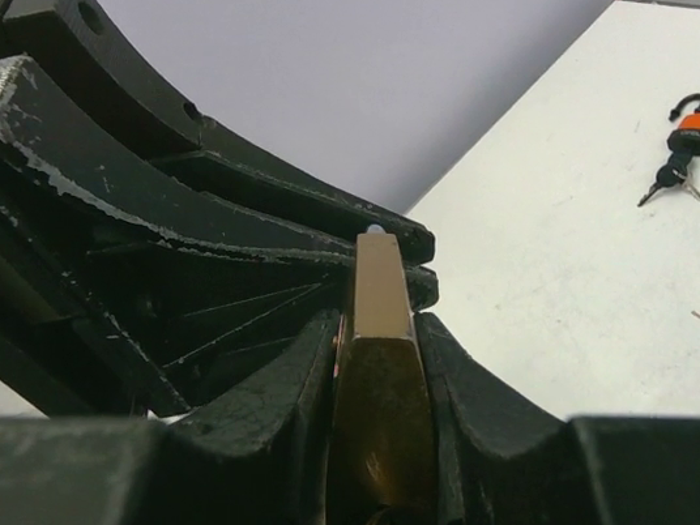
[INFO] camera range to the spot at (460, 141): 82.7 centimeters
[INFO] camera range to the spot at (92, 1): 13.1 centimeters
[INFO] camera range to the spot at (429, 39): 73.3 centimeters
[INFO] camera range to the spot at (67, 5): 12.0 centimeters
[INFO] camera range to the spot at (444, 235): 71.4 centimeters
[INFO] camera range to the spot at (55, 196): 10.3 centimeters
